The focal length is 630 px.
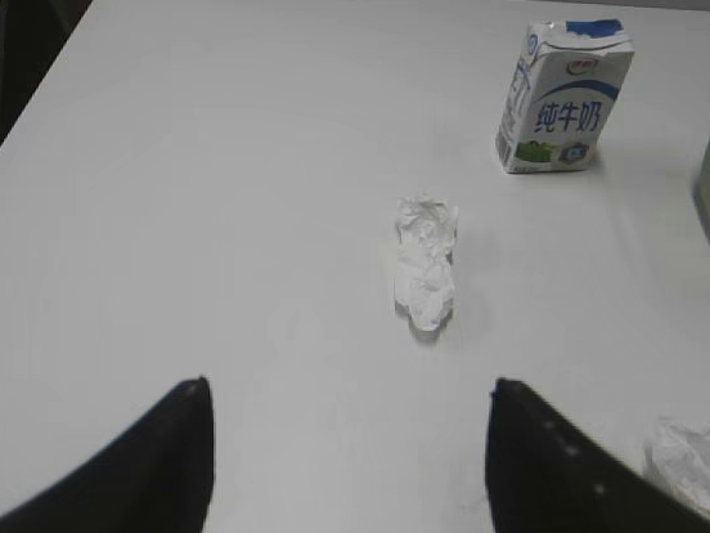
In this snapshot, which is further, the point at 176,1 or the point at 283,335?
the point at 176,1

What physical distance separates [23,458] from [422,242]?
261mm

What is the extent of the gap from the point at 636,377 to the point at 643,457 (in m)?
0.049

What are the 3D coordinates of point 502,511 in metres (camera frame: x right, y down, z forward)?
(0.025, 0.042, 0.111)

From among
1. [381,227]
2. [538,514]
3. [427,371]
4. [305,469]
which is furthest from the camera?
[381,227]

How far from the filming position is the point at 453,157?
494mm

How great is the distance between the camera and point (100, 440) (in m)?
0.337

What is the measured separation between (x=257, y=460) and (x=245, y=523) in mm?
32

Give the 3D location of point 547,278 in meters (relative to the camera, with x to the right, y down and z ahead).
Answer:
(0.126, 0.008, 0.421)

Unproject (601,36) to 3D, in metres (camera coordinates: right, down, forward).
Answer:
(0.161, -0.151, 0.421)

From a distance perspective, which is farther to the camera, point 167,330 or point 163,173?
point 163,173

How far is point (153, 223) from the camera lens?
0.440m

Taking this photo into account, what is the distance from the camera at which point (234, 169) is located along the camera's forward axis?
0.478m

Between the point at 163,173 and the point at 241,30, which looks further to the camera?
the point at 241,30

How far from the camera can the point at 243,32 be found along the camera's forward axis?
0.599 meters

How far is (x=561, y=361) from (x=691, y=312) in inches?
3.82

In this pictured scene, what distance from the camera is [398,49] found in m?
0.589

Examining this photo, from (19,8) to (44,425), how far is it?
22.14 inches

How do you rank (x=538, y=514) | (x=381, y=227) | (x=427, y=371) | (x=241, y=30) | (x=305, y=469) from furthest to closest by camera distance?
(x=241, y=30) → (x=381, y=227) → (x=427, y=371) → (x=305, y=469) → (x=538, y=514)

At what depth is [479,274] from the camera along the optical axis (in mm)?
420

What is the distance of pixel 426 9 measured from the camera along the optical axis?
63.5 cm

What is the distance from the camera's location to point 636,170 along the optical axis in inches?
19.37

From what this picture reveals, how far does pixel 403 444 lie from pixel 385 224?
0.162 meters
